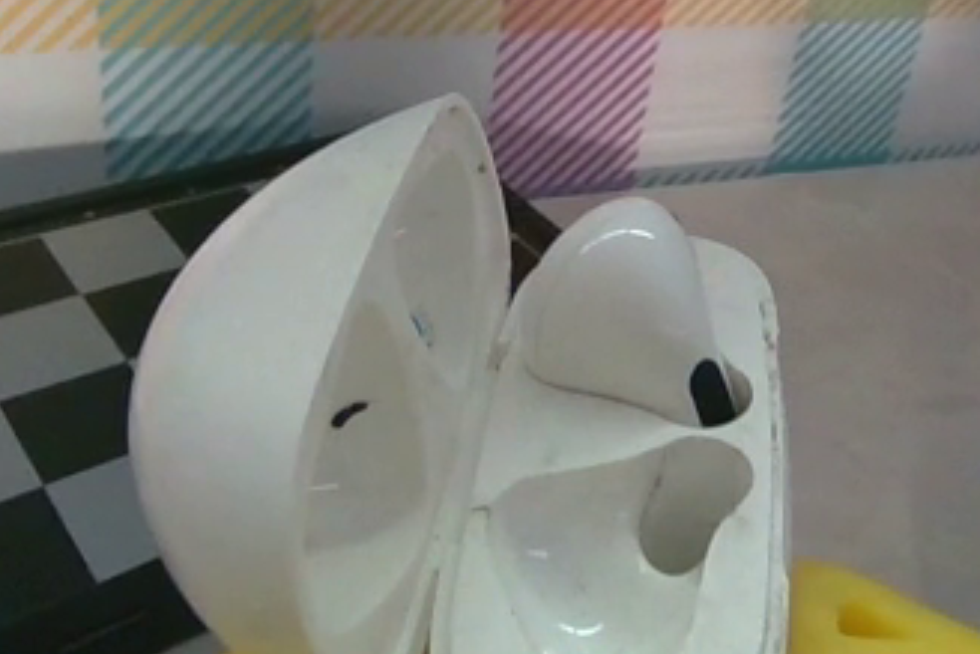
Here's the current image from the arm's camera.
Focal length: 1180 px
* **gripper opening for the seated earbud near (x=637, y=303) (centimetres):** 1.4
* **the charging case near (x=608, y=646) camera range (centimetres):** 6.5
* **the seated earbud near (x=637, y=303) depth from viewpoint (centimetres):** 7.8
